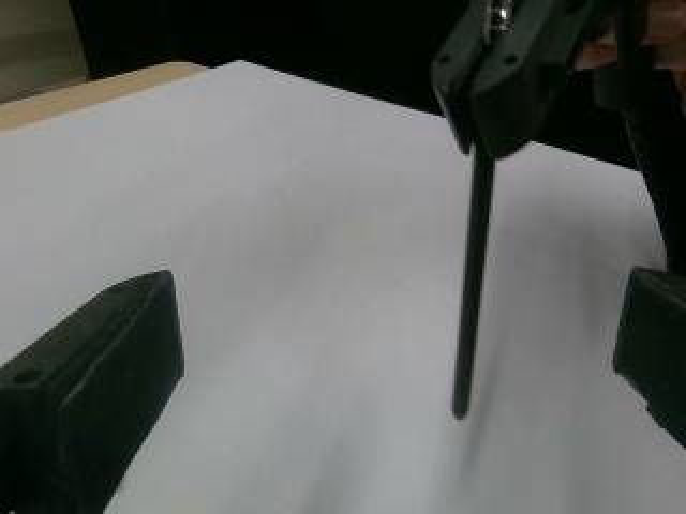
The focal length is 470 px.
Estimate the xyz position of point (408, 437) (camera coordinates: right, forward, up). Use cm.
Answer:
(2.8, 19.8, -7.8)

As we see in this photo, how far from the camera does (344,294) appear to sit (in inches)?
10.48

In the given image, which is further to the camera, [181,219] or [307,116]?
[307,116]

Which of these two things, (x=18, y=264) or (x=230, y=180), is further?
(x=230, y=180)

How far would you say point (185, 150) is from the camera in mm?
384

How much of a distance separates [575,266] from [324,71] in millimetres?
916

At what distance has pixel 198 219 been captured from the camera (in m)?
0.307

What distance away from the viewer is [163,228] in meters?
0.296

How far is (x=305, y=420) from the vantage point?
199 millimetres

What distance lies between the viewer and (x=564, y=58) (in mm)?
110

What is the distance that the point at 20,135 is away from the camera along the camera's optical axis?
0.369m

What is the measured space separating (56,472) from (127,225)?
0.262m

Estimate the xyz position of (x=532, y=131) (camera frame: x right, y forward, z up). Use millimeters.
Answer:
(45, 110, 30)

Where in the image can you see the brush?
(470, 281)

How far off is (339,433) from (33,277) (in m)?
0.182

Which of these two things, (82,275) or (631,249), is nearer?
(82,275)

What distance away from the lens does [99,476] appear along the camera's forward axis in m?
0.063

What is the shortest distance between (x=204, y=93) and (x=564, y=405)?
17.40 inches
